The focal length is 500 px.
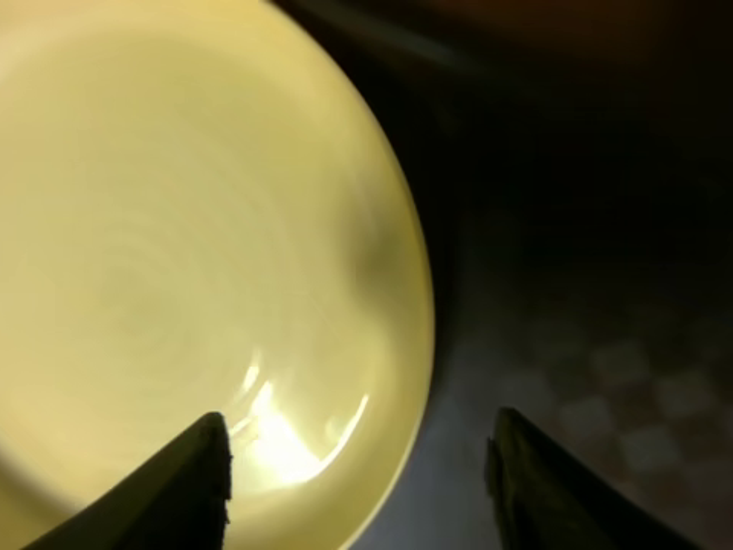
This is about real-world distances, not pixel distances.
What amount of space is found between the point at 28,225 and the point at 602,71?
0.176m

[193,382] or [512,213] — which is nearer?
[512,213]

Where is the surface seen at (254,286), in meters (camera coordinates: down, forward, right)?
(0.003, 0.147, -0.034)

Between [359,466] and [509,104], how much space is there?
11.2cm

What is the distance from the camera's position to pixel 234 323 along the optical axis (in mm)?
150

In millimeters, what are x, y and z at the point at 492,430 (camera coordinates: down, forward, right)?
(45, 144, 36)

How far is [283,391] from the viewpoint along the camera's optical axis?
5.93 inches

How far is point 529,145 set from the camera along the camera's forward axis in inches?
5.14

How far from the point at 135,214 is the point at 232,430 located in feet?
0.242

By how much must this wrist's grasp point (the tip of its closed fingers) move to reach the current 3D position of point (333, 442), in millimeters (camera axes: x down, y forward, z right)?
(16, 55, -7)

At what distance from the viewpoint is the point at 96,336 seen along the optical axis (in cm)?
15.9

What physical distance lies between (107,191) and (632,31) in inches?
6.00

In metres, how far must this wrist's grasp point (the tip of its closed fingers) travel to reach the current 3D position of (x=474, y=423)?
0.061

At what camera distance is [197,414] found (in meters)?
0.157

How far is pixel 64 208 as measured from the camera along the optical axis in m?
0.153

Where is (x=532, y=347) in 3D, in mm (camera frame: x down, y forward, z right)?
(20, 138, 46)

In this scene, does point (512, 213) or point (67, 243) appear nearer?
point (512, 213)

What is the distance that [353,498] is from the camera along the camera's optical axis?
0.151 m

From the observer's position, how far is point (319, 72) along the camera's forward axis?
0.439 feet

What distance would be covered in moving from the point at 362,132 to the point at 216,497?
9.6cm

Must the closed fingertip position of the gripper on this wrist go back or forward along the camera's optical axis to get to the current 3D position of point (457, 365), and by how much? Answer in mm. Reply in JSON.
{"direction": "forward", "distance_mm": 48}

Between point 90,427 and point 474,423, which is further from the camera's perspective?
point 90,427

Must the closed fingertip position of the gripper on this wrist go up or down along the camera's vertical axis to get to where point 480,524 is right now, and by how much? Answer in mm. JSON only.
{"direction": "down", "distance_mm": 40}

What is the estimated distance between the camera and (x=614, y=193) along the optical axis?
129mm

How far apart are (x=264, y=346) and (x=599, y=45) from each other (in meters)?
0.122
